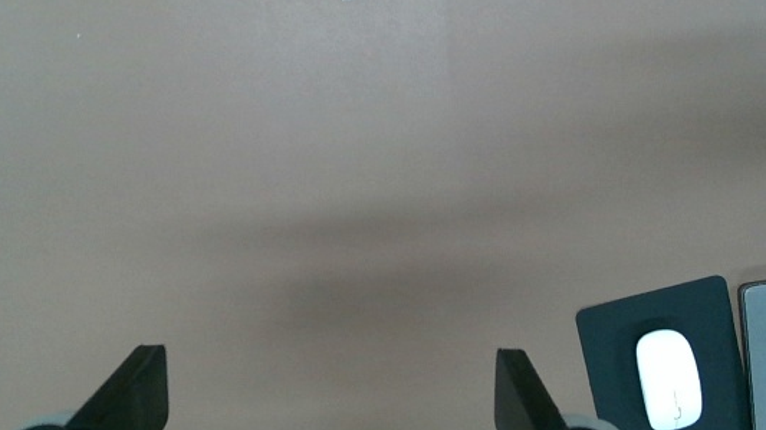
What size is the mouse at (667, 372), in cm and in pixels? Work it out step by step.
Real size ≈ 10.9 cm
Edge pixels: (658, 329), (680, 429)
Apparent size = sqrt((680 - 658)^2 + (429 - 329)^2) = 102 px
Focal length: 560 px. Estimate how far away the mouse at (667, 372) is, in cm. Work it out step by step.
Distance = focal length * real size / apparent size = 560 * 10.9 / 102 = 59.8 cm
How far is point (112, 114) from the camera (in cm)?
56.6
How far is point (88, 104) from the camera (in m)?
0.565
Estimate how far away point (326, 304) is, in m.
0.586
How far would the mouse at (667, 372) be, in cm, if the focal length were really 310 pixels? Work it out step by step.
Distance = focal length * real size / apparent size = 310 * 10.9 / 102 = 33.1 cm
